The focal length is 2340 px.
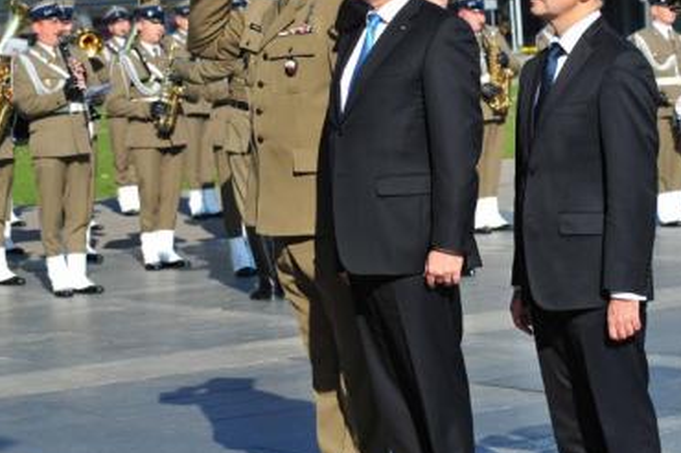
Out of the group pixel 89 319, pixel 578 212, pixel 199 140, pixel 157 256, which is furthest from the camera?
pixel 199 140

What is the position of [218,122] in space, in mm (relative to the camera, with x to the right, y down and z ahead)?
(-1007, -855, 19231)

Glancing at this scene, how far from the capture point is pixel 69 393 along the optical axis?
487 inches

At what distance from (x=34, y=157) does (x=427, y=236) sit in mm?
11446

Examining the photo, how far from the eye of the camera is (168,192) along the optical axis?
2040cm

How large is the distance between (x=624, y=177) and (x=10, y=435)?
15.9ft

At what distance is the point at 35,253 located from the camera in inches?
885

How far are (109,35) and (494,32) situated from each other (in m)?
3.85

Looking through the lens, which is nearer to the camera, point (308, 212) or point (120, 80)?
point (308, 212)

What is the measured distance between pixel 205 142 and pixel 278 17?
1664 centimetres

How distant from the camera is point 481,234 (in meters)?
21.8

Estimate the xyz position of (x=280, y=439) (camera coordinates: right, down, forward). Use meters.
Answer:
(-0.26, 0.93, 10.29)

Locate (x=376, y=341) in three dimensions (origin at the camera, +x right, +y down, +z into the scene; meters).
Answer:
(0.12, 0.39, 7.88)

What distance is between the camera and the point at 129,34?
22.0 metres

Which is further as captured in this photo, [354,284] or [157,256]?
[157,256]

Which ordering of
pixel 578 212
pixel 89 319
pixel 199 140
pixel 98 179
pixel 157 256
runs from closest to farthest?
pixel 578 212 < pixel 89 319 < pixel 157 256 < pixel 199 140 < pixel 98 179

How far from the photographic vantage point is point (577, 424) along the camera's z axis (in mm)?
7104

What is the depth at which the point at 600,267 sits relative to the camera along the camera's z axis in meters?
6.88

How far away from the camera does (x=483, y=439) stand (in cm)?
991

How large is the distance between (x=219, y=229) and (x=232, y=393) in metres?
12.1

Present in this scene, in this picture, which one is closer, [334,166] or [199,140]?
[334,166]

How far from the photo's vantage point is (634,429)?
273 inches

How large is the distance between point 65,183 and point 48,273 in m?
0.76
